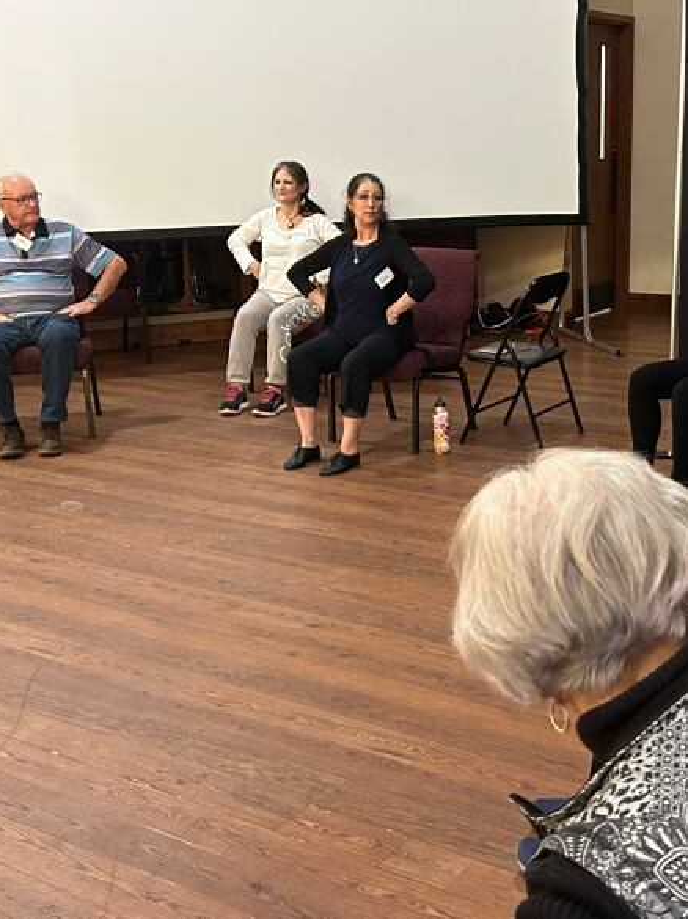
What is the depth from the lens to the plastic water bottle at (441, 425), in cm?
519.9
